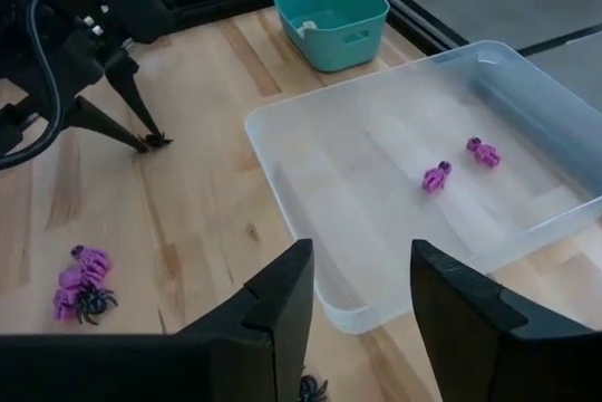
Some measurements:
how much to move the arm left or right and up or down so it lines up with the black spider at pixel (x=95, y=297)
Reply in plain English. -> It needs 18.2 cm to the left and 10.0 cm down.
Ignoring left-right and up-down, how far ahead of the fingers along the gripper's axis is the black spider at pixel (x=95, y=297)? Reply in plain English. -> Looks like 12.2 cm.
